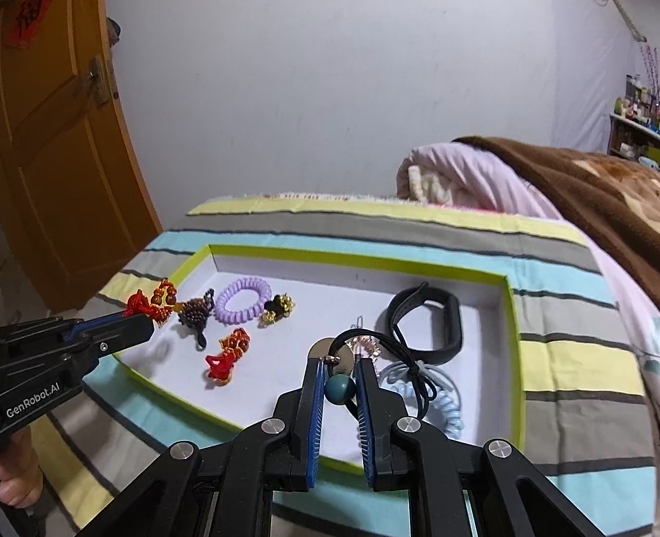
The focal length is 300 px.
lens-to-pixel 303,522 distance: 11 cm.
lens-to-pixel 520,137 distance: 124 cm.
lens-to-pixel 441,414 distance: 15 cm.
